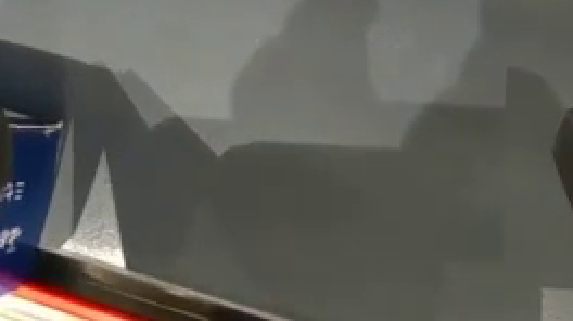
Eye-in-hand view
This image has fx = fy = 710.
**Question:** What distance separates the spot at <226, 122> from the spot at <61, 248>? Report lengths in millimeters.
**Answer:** 51 millimeters

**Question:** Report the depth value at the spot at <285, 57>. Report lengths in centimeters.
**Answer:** 16.9 centimeters

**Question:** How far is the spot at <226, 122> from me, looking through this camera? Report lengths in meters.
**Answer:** 0.169 meters

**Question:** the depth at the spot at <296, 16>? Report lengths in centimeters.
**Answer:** 17.0 centimeters

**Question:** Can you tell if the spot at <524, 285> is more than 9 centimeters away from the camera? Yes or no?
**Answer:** yes

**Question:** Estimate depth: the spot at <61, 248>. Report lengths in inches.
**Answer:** 6.7 inches

